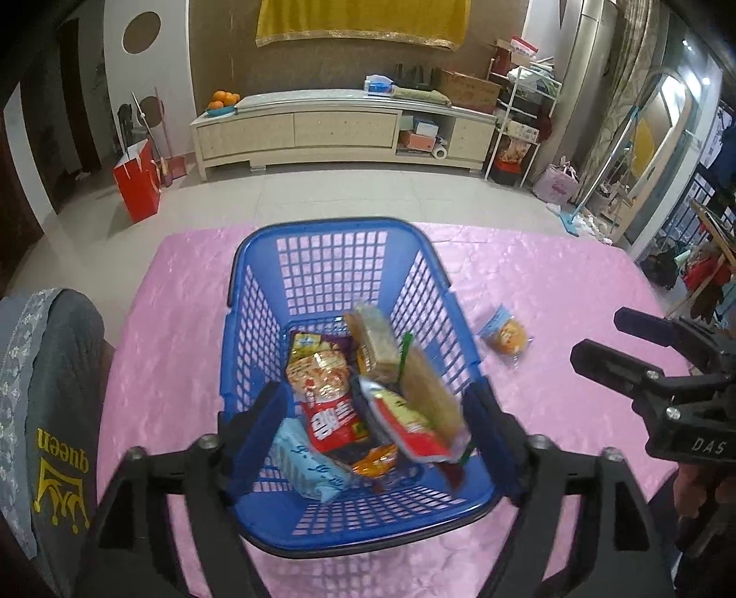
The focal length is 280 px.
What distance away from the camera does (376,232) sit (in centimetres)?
27.2

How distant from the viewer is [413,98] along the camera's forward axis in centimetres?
116.2

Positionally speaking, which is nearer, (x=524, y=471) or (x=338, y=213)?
(x=524, y=471)

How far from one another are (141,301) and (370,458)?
1.305 ft

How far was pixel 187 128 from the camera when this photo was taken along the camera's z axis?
4.094 feet

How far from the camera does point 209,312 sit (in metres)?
0.328

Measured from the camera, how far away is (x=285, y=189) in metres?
1.256

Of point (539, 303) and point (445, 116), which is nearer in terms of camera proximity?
point (539, 303)

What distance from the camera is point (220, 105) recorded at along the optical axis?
3.368 feet

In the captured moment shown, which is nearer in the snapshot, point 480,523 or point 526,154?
point 480,523

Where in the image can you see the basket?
[330, 239]

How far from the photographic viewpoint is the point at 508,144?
4.359 feet

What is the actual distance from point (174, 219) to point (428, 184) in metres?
1.338

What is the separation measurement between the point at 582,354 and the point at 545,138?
6.034 ft

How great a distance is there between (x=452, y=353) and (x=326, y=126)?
4.662 feet

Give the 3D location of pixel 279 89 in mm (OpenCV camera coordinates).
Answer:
(-556, -1306, 1240)

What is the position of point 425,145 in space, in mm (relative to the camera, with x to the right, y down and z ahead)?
(298, -923, 1383)

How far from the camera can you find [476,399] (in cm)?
9.8
